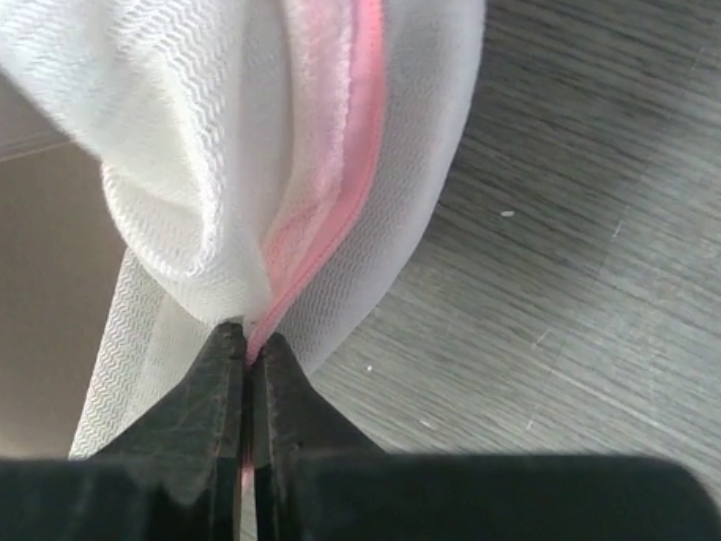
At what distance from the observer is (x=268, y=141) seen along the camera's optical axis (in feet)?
0.409

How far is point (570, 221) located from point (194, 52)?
0.297 feet

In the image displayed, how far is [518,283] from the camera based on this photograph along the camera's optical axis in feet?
0.550

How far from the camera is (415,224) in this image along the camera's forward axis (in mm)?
148

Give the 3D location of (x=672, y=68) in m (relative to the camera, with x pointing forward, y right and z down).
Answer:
(0.140, 0.060, -0.039)

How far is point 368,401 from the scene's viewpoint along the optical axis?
194mm

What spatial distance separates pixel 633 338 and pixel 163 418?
0.378 feet

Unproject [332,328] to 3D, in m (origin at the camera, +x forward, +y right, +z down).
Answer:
(0.149, -0.007, 0.013)

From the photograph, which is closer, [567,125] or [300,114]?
[300,114]

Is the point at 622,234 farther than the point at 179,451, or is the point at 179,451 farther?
the point at 622,234

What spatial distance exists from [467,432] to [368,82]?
0.103m

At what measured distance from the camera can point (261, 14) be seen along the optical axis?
0.117 metres

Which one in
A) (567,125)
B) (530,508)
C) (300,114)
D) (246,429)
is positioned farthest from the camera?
(567,125)

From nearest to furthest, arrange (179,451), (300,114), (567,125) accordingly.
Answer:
1. (179,451)
2. (300,114)
3. (567,125)

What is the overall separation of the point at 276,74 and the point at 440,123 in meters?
0.038

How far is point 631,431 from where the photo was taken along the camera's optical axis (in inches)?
6.84

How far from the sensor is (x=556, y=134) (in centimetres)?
15.2

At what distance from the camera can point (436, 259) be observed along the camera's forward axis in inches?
6.75

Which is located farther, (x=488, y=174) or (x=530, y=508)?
(x=488, y=174)

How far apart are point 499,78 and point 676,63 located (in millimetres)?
33

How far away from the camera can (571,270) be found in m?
0.163

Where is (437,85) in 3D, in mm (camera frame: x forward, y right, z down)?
(140, 15, -37)

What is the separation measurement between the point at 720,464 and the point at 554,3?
0.365 ft
